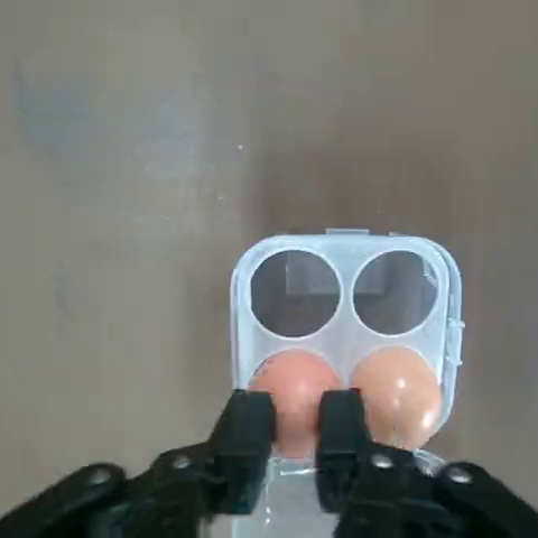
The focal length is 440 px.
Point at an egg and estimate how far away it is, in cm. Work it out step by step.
Position in the image: (395, 380)
Opposite edges: (381, 348), (419, 446)
Size in the image = √((419 − 381)² + (446 − 348)²) = 105 px
True size ≈ 4.5 cm
Depth = focal length × true size / size in the image = 440 × 4.5 / 105 = 18.9 cm
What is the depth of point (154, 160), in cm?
20.6
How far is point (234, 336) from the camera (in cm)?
19.5
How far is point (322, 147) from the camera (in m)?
0.213
